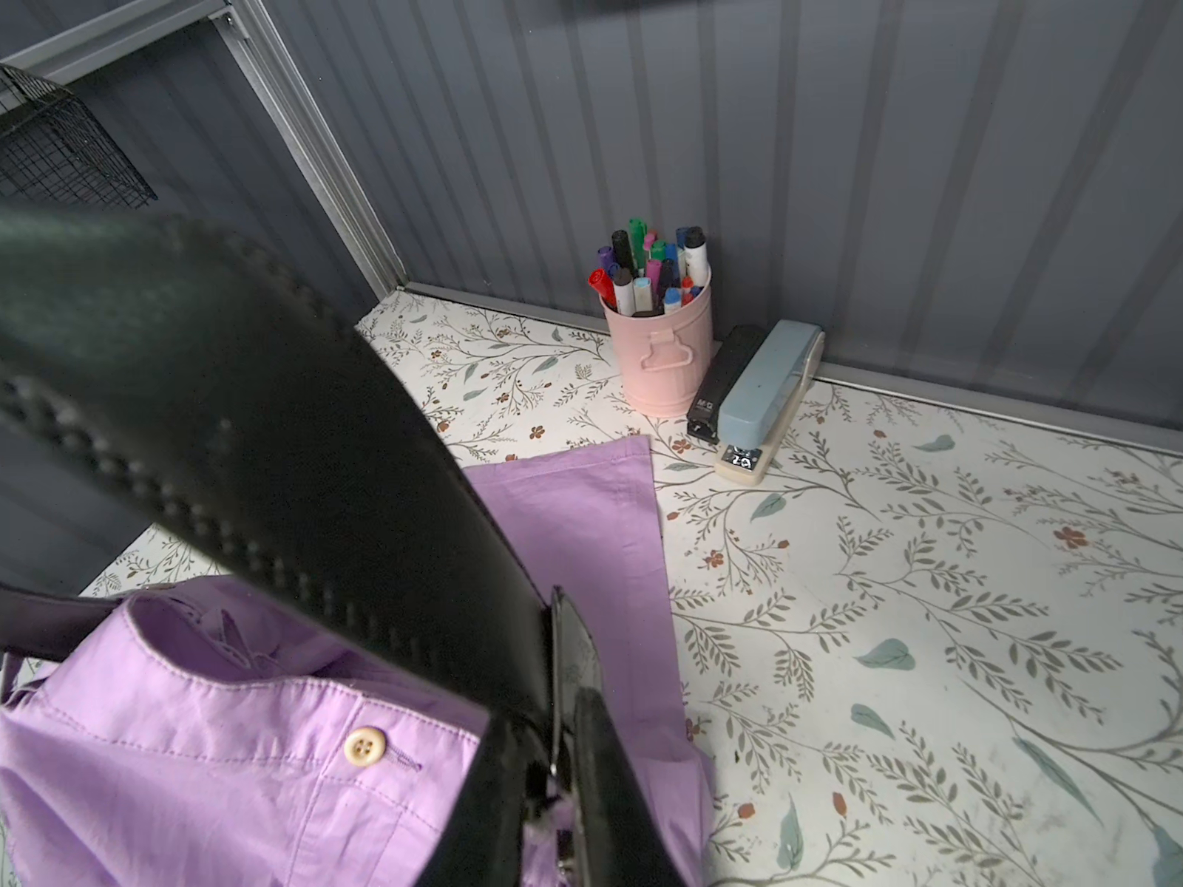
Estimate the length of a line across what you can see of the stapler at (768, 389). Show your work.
True span ~ 14.2 cm
Endpoints: (725, 476), (802, 322)
Apparent span = sqrt((802 - 725)**2 + (476 - 322)**2) = 172 px
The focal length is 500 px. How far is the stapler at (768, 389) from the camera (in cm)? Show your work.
Distance = focal length * true span / apparent span = 500 * 14.2 / 172 = 41.3 cm
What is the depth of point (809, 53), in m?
0.327
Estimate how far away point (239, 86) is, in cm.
61.3
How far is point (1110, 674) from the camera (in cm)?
27.8
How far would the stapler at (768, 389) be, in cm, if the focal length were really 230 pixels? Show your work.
Distance = focal length * true span / apparent span = 230 * 14.2 / 172 = 19.0 cm
